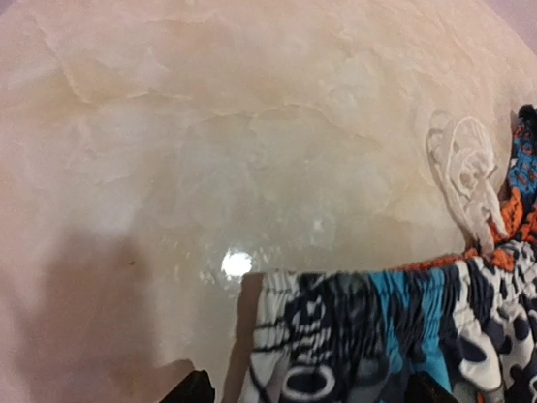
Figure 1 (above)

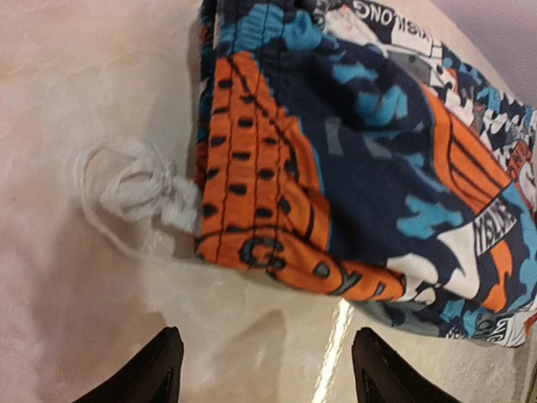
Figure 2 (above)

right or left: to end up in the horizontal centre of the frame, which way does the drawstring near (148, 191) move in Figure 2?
Right

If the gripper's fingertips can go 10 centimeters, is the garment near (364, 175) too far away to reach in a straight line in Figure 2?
No

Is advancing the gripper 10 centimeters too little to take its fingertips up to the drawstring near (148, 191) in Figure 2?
No

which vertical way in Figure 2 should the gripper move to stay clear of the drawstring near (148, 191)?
Down

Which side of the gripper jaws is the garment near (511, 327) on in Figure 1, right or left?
Right

